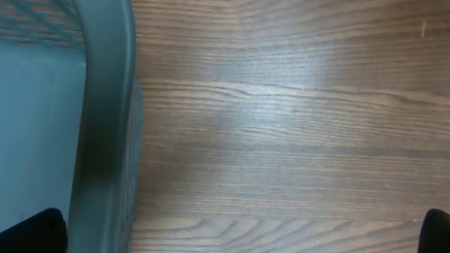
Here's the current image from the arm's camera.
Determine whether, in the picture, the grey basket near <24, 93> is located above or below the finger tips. Above.
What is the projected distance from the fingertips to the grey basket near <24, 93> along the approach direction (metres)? ~0.259 metres.
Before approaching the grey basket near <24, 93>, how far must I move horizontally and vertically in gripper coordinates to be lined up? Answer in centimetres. Left: 23.1 centimetres, down: 7.1 centimetres.
